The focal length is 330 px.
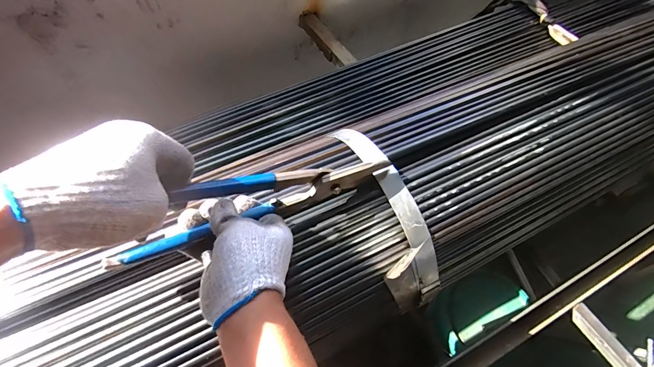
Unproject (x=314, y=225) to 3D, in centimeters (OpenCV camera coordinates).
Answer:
(-1.6, 5.3, 41.6)

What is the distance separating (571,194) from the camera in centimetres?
53.7

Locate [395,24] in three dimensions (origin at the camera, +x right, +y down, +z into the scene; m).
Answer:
(0.258, -0.597, 1.237)

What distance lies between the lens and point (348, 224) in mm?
420

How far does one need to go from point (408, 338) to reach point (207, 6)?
1237 millimetres

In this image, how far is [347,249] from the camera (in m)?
0.41

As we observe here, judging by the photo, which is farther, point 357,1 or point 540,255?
point 540,255

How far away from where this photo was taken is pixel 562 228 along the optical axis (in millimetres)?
1633

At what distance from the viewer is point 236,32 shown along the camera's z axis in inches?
37.83

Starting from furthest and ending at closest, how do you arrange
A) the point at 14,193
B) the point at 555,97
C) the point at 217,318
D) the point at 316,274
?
the point at 555,97
the point at 316,274
the point at 217,318
the point at 14,193

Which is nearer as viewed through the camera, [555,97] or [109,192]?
[109,192]

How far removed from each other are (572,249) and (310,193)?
1.56 meters

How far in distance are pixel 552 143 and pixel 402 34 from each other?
932mm

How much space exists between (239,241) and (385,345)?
1.10 metres

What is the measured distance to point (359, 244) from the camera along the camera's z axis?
0.41 metres

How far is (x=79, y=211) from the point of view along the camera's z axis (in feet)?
0.70

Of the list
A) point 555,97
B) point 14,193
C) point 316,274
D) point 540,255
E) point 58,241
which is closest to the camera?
point 14,193

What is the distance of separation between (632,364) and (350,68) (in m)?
0.78

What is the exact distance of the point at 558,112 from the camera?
1.753 ft

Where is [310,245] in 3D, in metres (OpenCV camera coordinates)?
(-0.021, 0.077, 0.407)

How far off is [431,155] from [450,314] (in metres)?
0.74

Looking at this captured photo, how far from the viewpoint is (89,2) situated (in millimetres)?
744
